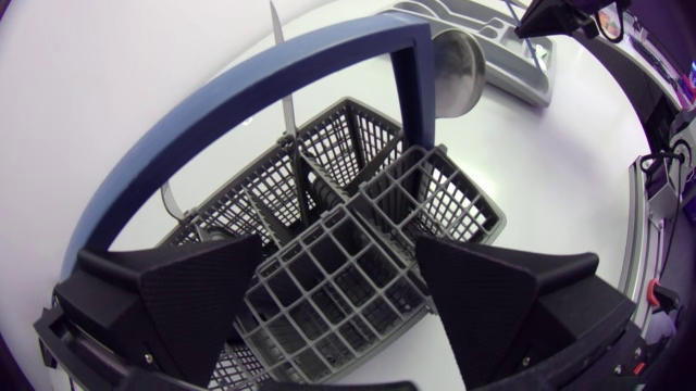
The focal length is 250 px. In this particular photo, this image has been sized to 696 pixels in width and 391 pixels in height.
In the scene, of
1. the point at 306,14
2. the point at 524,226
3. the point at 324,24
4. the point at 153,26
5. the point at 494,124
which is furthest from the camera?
the point at 306,14

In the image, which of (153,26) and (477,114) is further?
(153,26)

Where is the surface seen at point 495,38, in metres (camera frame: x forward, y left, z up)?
(0.323, -0.282, 0.248)

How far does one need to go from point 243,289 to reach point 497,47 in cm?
47.2

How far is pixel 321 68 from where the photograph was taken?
6.6 cm

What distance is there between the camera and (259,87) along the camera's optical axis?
0.192ft

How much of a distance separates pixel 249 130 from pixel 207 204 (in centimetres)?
24.2

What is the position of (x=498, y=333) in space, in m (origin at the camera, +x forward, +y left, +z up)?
(0.046, -0.044, -0.043)

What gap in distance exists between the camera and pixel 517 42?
35.8 cm

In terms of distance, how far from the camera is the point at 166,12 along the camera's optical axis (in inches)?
14.22

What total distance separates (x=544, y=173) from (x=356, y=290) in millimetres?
270

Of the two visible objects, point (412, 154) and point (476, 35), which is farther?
point (476, 35)

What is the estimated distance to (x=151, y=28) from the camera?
0.356 metres

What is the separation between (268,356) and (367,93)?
1.161 feet

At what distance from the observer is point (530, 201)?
22.2cm

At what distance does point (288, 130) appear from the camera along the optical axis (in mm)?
177

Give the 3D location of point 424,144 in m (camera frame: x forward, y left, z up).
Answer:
(0.145, -0.054, 0.020)

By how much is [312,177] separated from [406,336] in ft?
0.554

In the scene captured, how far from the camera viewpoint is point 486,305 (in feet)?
0.176

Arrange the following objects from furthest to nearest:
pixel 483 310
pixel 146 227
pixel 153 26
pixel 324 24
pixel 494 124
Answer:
1. pixel 324 24
2. pixel 153 26
3. pixel 146 227
4. pixel 494 124
5. pixel 483 310

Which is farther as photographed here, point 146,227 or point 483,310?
point 146,227

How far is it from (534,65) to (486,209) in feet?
1.153

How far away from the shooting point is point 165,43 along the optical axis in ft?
1.330
